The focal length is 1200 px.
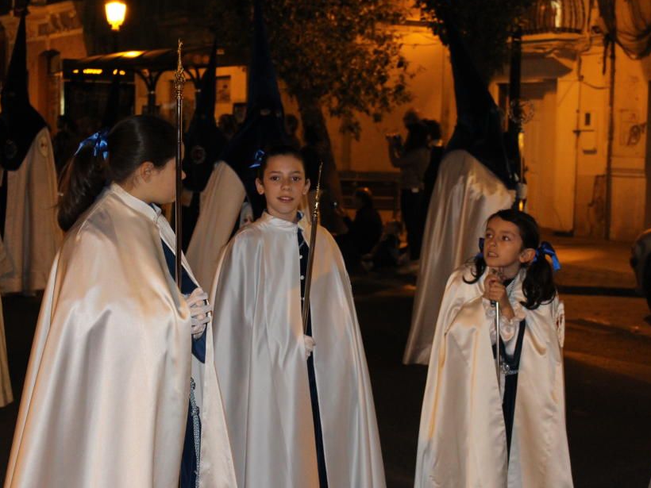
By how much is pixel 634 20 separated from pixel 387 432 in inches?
444

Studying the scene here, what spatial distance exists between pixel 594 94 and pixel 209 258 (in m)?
11.9

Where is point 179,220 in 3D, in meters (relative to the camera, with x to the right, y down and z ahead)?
(-0.47, -0.08, 3.81)

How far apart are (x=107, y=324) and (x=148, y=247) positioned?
0.30 meters

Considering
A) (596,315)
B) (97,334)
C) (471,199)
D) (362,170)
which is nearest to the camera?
(97,334)

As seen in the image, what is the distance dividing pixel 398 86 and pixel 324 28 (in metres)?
1.97

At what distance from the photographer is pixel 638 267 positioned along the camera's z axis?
1249cm

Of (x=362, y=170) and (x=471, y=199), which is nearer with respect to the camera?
(x=471, y=199)

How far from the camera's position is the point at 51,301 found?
4178 mm

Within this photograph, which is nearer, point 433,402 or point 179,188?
point 179,188

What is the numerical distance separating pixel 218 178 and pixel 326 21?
894 centimetres

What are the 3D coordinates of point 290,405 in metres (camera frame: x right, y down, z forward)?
(-0.15, 0.69, 5.12)

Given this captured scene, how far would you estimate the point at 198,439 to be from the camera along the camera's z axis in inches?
174

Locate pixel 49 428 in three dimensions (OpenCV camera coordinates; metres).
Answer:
(-0.91, 0.61, 3.95)

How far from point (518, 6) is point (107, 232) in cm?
1125

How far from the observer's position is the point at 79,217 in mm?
4160

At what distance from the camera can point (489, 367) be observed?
207 inches

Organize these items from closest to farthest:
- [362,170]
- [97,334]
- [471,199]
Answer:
1. [97,334]
2. [471,199]
3. [362,170]

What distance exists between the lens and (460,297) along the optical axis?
5372 millimetres

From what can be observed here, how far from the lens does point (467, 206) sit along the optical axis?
989 centimetres

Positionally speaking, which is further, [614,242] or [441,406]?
[614,242]

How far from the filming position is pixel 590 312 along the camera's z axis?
12.9 meters

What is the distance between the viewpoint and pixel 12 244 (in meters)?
13.6
